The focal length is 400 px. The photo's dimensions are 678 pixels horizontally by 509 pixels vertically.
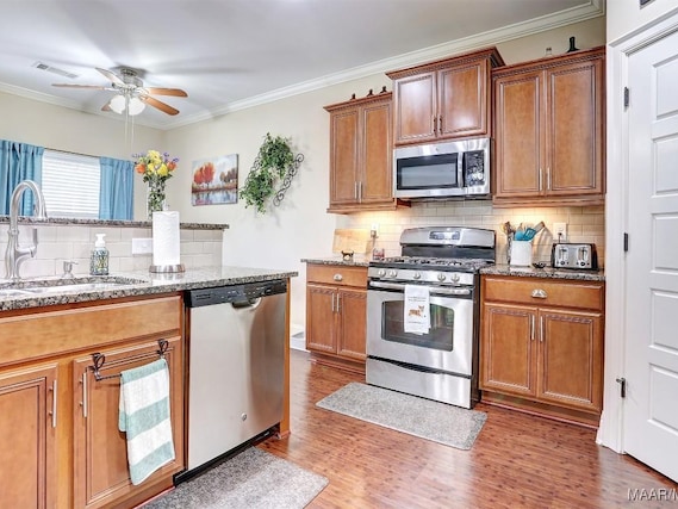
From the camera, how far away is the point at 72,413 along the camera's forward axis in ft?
4.51

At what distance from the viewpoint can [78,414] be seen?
139cm

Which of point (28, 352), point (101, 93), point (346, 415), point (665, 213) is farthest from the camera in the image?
point (101, 93)

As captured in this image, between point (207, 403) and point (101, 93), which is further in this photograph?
point (101, 93)

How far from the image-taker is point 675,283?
1995 mm

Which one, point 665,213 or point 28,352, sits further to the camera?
point 665,213

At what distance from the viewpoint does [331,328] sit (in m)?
3.55

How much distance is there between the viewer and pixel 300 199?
4436 mm

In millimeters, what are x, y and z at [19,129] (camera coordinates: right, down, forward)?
(-3693, -1446, 4462)

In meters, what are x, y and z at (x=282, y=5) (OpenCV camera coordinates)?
(-0.41, -1.82, 2.90)

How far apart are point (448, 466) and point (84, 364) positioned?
1.77 m

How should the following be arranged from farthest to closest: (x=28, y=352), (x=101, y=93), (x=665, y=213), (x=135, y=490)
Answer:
(x=101, y=93) → (x=665, y=213) → (x=135, y=490) → (x=28, y=352)

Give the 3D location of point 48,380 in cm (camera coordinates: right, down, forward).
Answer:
(-98, 43, 131)

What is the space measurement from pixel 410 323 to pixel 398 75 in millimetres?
2020

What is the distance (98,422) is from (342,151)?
2959mm

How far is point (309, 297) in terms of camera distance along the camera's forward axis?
3691 mm

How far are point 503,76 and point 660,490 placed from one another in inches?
104

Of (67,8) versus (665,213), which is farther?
(67,8)

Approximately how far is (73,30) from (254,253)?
2.74 m

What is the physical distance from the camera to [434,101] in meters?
3.18

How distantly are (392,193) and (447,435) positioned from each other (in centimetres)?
192

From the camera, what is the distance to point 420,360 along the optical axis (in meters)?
2.97

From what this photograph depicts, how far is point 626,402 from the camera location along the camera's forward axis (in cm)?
223
